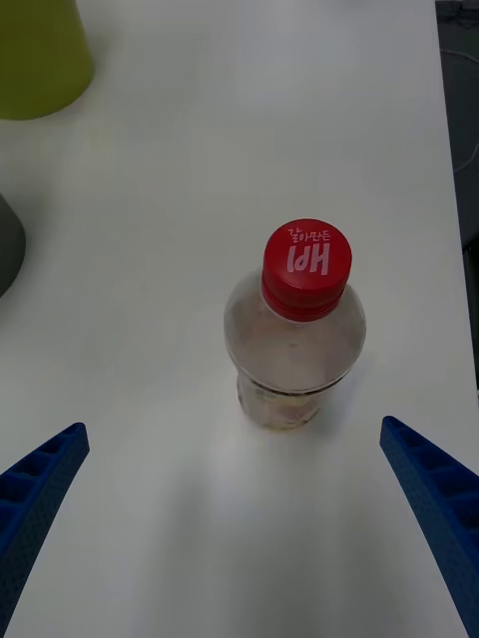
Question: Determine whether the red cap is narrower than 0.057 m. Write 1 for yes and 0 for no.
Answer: 1

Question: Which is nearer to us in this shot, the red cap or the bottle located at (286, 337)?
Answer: red cap

